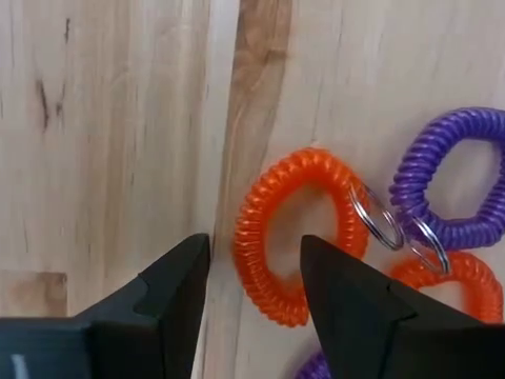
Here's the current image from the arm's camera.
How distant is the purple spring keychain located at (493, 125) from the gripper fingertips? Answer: 0.083 m
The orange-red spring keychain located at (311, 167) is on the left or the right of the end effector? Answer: Right
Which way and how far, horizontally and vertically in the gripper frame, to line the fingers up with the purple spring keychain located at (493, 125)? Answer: 0.072 m to the right; 0.039 m up
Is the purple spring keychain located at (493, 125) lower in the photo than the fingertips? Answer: No
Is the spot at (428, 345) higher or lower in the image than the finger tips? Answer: Lower
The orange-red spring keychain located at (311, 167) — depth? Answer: 0.101 m
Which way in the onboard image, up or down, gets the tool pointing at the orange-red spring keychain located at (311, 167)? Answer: Up
